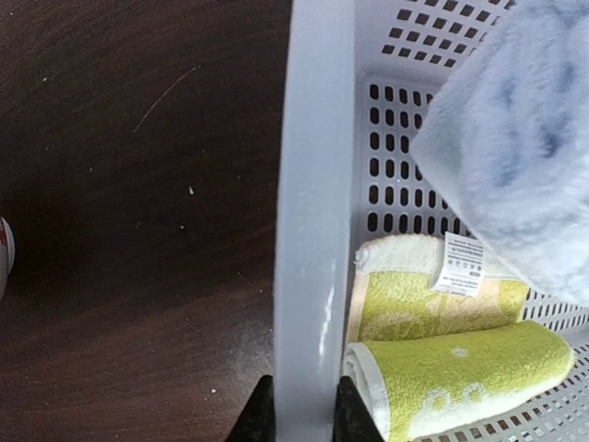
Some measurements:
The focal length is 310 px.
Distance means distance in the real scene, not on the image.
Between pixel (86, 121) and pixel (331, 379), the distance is two hundred three millimetres.
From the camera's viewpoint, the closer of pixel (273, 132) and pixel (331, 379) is pixel (331, 379).
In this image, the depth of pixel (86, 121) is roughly one hundred sixty millimetres.
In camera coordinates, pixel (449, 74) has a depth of one hundred sixty-two millimetres.
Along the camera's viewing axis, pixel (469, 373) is one hundred twenty millimetres out.
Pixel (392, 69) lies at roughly one hundred sixty-two millimetres from the camera.
